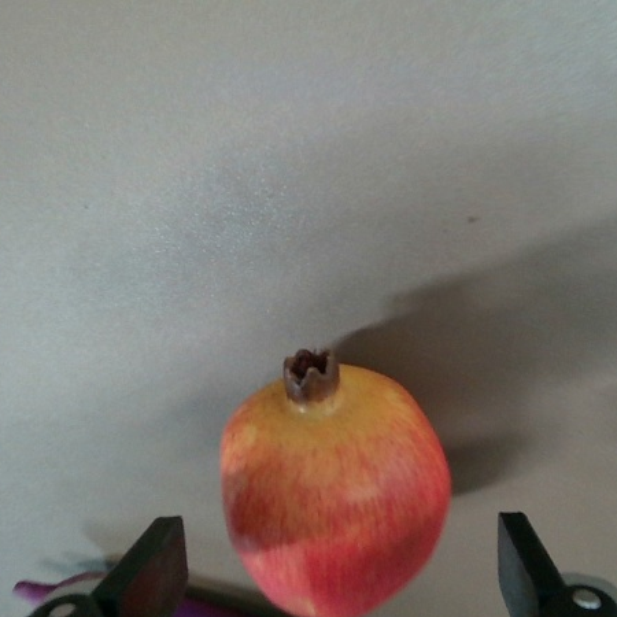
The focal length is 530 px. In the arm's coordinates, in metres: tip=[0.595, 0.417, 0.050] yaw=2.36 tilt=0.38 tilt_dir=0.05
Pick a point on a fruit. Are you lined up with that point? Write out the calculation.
Fruit: pixel (332, 486)
Going straight down, the gripper lands at: (342, 524)
Error right in the image ≈ 0.003 m
Error up in the image ≈ 0.025 m
Image right, in the arm's axes = (cos(yaw), sin(yaw)) = (cos(2.36), sin(2.36)) = (-0.710, 0.704)
Image up, in the arm's axes = (-sin(yaw), cos(yaw)) = (-0.704, -0.710)
Move = error right × image right + error up × image up = 0.003 × (-0.710, 0.704) + 0.025 × (-0.704, -0.710) = (-0.020, -0.016) m
Goal = tip + move = (0.595, 0.417) + (-0.020, -0.016) = (0.575, 0.401) m
Distance to move = √((-0.020)² + (-0.016)²) = 0.026 m
Lined up (within 0.02 m)? 0.026 ≥ 0.02, so no
